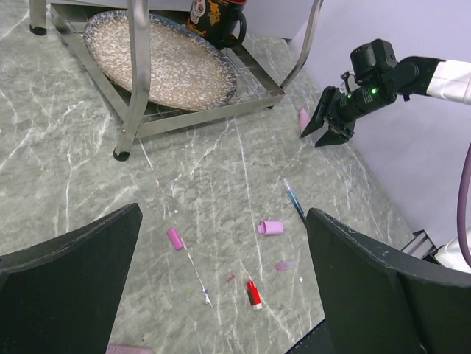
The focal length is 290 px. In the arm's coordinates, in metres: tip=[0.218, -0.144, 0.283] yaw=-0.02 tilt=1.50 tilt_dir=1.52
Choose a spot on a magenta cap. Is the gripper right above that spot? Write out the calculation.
Magenta cap: pixel (267, 228)
Spot straight below the gripper: (121, 306)
Gap right in the picture ≈ 0.206 m
Gap up in the picture ≈ 0.144 m
Picture right, in the arm's axes = (cos(yaw), sin(yaw)) = (cos(-0.02), sin(-0.02)) = (1.000, -0.020)
Picture up, in the arm's axes = (-sin(yaw), cos(yaw)) = (0.020, 1.000)
Move = gap right × picture right + gap up × picture up = 0.206 × (1.000, -0.020) + 0.144 × (0.020, 1.000) = (0.209, 0.140) m
New position = tip + move = (0.218, -0.144) + (0.209, 0.140) = (0.427, -0.004) m
Distance to move = √(0.209² + 0.140²) = 0.252 m
Lined up (within 0.02 m)? 0.252 ≥ 0.02, so no
